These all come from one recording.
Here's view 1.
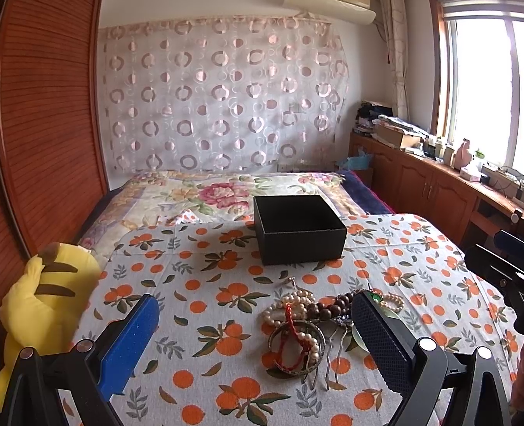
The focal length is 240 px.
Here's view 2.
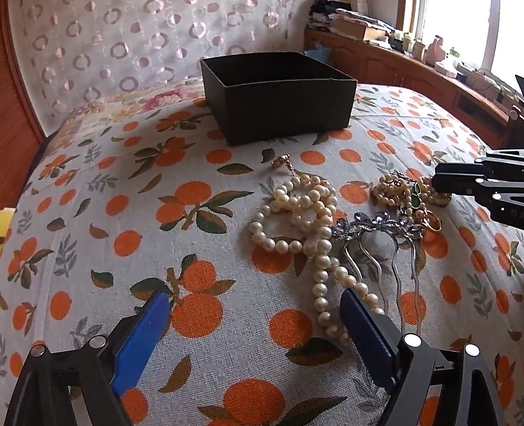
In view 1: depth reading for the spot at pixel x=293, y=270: 0.34 m
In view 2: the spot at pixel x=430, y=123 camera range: 0.28 m
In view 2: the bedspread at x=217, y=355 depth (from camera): 0.10 m
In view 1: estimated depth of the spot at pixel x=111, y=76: 1.59 m
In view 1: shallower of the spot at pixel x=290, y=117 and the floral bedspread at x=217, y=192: The floral bedspread at x=217, y=192
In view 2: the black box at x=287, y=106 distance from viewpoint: 0.19 m
